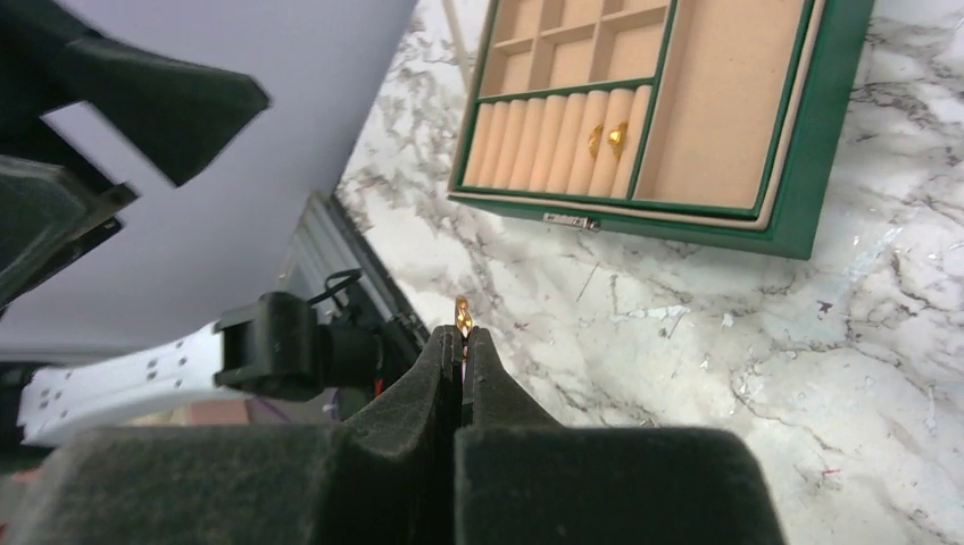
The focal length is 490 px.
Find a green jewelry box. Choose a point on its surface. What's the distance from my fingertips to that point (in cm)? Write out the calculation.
Where the fingertips would meet: pixel (467, 338), depth ≈ 14.9 cm
Green jewelry box: pixel (657, 108), depth ≈ 25.8 cm
Forward = object depth - fingertip depth = 25.8 - 14.9 = 10.9 cm
Right of the fingertips ≈ 9.6 cm
Down from the fingertips ≈ -10.7 cm
Straight-line distance = √(forward² + right² + down²) = √(10.9² + 9.6² + (-10.7)²) = 18.0 cm
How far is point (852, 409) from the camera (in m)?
0.227
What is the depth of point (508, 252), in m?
0.401
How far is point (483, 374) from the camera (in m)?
0.102
